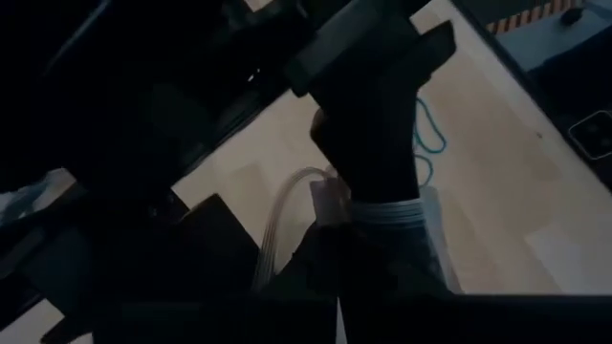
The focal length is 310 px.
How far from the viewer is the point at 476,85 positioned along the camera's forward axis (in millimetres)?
370

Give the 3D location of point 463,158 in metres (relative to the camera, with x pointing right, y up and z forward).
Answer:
(0.168, 0.018, 0.334)

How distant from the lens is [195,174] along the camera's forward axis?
318 millimetres

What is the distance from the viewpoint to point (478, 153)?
0.337m

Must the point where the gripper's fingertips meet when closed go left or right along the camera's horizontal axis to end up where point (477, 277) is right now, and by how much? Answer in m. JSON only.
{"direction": "right", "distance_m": 0.150}

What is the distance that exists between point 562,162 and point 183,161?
406 mm

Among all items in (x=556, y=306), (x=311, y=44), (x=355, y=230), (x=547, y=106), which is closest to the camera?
(x=556, y=306)

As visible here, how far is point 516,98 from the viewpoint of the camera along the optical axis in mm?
365

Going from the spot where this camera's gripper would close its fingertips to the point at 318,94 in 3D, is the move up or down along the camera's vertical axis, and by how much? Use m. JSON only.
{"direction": "up", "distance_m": 0.037}

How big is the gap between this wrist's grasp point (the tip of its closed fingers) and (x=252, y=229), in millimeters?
202

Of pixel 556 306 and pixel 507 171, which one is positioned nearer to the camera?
pixel 556 306

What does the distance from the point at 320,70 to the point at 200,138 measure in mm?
32

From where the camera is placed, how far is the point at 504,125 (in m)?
0.351

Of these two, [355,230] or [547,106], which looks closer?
[355,230]

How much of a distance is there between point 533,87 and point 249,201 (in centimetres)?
36.3

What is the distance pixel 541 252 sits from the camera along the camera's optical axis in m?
0.299

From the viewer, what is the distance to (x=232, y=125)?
0.242ft

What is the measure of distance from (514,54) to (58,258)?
0.486 m

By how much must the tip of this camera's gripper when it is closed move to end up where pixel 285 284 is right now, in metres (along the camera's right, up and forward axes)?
(-0.015, -0.003, -0.049)

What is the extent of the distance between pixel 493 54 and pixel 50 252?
467mm

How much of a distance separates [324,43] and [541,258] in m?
0.340

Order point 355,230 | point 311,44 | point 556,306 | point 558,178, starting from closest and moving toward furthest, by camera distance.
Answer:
1. point 556,306
2. point 311,44
3. point 355,230
4. point 558,178

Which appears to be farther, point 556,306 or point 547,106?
point 547,106

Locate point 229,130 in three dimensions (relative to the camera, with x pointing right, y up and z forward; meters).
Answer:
(-0.019, 0.011, 0.074)

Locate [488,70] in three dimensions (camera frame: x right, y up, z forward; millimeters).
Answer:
(223, 129, 380)

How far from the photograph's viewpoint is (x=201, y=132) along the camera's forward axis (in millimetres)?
72

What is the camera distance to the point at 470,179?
0.325 m
